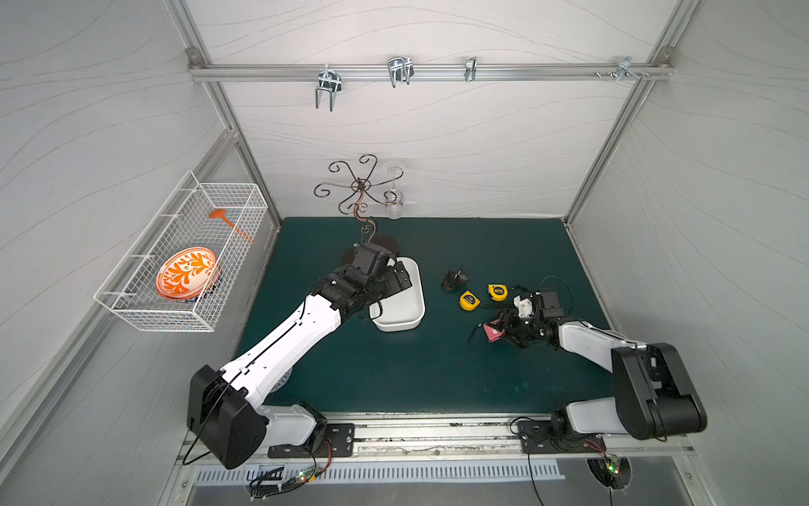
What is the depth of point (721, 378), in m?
0.487
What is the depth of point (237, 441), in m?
0.392
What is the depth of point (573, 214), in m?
1.234
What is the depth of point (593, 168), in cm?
108.3
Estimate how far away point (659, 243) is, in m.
0.836
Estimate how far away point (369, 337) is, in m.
0.906
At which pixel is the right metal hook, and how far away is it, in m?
(625, 61), 0.780 m
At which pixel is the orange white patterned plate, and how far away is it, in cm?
(182, 271), 64.5 cm
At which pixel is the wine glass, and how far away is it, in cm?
(395, 205), 98.1 cm
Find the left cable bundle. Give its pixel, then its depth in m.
(263, 485), 0.687 m
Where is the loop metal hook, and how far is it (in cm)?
(403, 66), 77.3 cm
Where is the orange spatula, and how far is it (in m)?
(219, 213), 0.800 m
